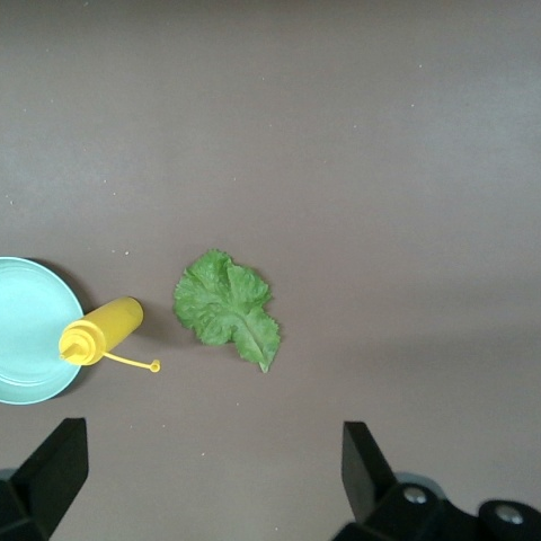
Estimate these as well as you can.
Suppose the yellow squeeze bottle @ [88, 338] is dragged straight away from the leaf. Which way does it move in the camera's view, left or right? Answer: left
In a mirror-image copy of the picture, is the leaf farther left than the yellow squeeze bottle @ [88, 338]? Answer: yes
